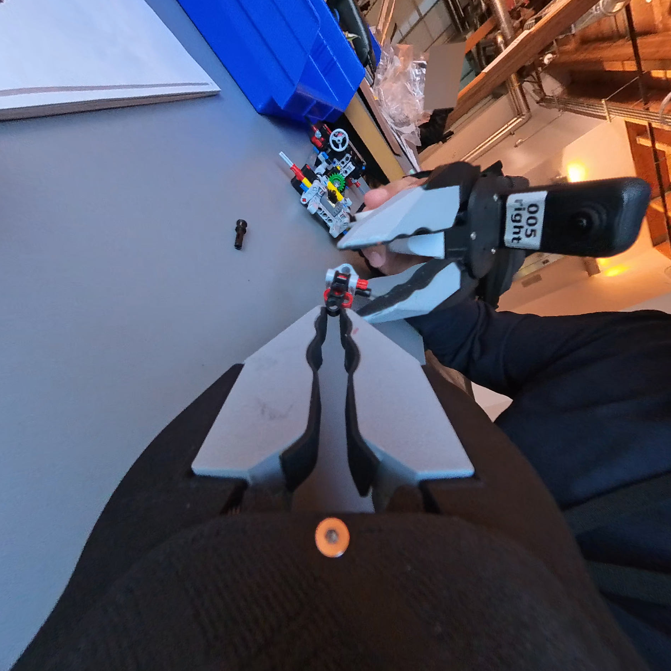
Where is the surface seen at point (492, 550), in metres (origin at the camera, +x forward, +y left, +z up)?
(0.048, -0.027, -0.036)

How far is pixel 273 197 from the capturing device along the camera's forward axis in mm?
267

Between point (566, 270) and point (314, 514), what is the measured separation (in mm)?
6108

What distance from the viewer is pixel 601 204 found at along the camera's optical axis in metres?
0.171

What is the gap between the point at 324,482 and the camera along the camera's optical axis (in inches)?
6.58

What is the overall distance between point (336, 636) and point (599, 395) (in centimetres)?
35.4

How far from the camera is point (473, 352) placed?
1.388ft

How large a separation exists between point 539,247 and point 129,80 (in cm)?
29.8

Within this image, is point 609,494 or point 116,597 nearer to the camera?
point 116,597

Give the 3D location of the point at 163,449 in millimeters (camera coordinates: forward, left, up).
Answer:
(68, 41, -27)

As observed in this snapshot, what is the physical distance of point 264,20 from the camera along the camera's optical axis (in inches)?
10.72

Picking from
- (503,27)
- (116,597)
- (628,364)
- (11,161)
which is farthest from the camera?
(503,27)

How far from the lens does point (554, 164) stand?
15.311ft

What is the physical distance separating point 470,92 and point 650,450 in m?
3.988

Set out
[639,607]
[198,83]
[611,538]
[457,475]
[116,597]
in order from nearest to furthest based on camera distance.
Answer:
[116,597], [457,475], [639,607], [611,538], [198,83]

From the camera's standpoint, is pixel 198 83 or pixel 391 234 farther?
pixel 198 83

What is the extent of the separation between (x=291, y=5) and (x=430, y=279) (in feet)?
0.941

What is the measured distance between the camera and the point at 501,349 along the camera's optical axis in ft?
1.320

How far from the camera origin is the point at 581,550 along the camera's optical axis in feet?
0.741

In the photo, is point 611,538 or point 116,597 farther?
point 611,538

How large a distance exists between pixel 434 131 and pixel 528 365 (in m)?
2.553

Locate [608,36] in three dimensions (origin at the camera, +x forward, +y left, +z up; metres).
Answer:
(3.817, -3.592, 3.934)

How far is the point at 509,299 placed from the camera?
16.326ft
